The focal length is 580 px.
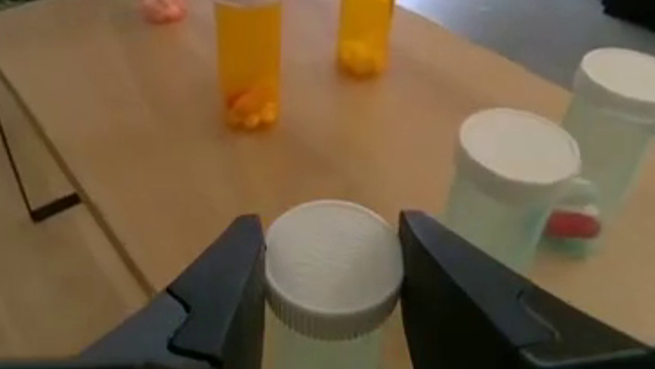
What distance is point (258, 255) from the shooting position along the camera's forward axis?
0.289ft

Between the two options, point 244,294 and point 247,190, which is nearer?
point 244,294

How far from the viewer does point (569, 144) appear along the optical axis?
13.2 centimetres

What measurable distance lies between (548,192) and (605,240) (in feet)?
0.289

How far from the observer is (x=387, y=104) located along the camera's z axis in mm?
246

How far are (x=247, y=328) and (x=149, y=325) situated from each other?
0.017 meters

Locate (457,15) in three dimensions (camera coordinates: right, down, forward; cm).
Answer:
(53.6, -70.5, 241.0)

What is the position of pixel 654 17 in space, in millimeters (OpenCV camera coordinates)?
(1312, -678, 2391)

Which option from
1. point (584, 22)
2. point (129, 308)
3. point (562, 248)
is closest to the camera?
point (562, 248)

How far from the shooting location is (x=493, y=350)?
67 mm

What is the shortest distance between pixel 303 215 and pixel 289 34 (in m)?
0.195

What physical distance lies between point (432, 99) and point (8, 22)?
8.44 inches

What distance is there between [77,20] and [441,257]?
0.857 ft

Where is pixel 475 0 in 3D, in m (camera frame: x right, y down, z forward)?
(0.636, -0.796, 2.509)

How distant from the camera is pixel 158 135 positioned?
22.0 centimetres

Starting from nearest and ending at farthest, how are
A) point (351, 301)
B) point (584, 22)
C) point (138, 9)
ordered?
point (351, 301) < point (138, 9) < point (584, 22)

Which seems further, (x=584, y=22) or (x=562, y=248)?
(x=584, y=22)

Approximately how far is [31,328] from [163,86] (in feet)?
0.569

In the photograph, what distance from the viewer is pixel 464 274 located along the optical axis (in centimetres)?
8.2

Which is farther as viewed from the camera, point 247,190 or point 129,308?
point 129,308

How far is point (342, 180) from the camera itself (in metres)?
0.210

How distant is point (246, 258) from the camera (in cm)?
8.5

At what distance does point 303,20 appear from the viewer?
0.295m
